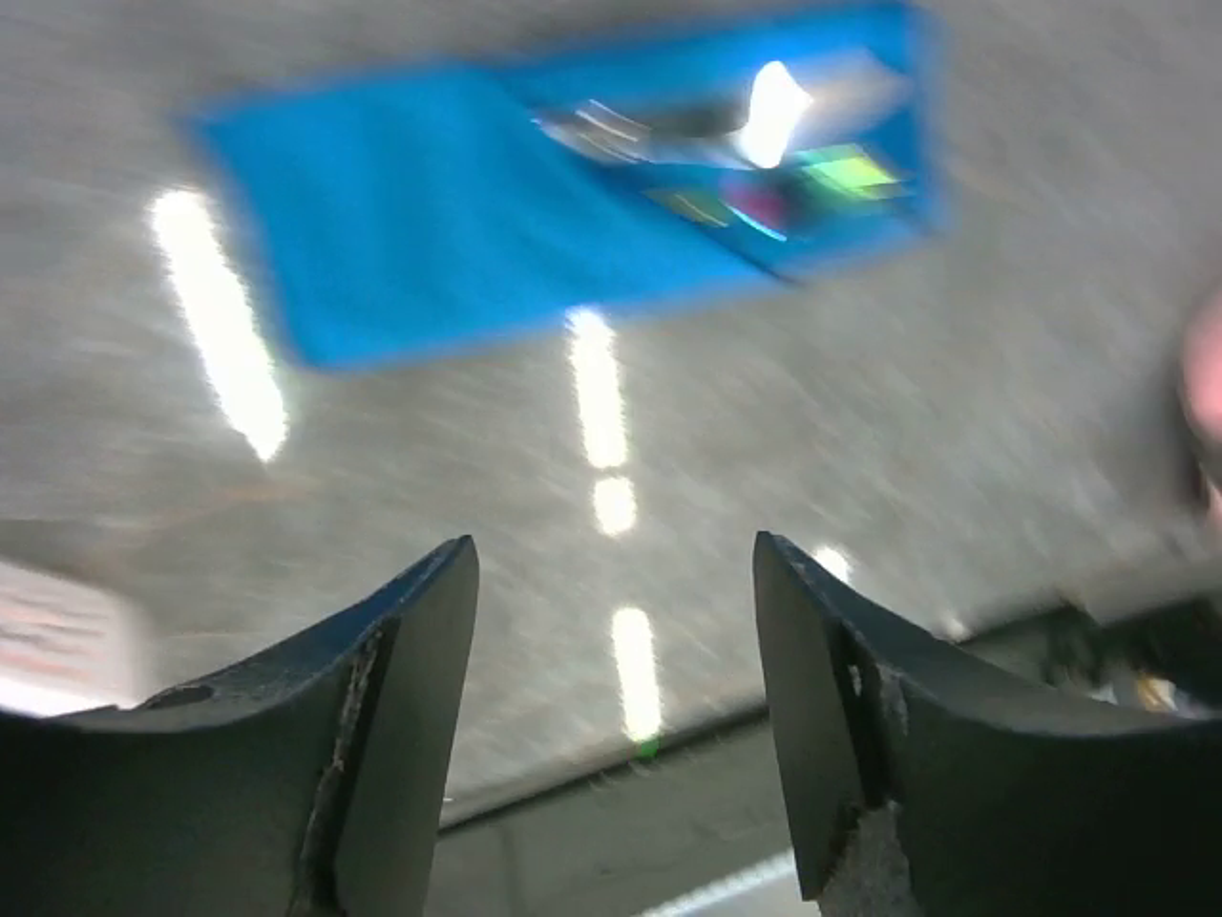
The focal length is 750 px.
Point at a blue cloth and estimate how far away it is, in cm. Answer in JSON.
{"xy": [430, 228], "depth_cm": 24.4}
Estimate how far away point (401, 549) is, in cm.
30.4
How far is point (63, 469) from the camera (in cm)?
25.2
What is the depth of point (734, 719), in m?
0.407
